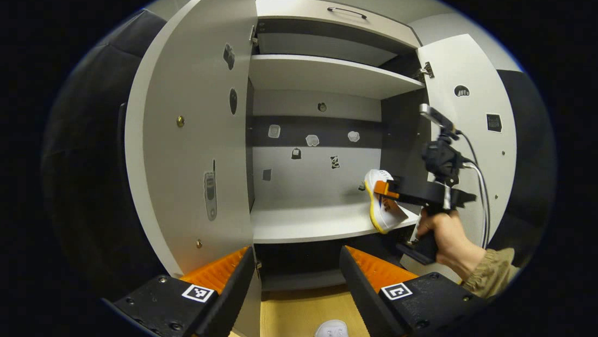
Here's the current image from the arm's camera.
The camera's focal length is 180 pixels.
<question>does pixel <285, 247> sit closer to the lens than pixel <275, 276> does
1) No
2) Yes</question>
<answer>1)</answer>
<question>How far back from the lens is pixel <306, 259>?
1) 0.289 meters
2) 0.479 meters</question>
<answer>2)</answer>
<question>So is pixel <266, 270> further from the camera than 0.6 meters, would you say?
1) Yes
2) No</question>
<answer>2)</answer>
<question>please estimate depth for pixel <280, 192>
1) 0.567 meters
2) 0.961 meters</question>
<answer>1)</answer>
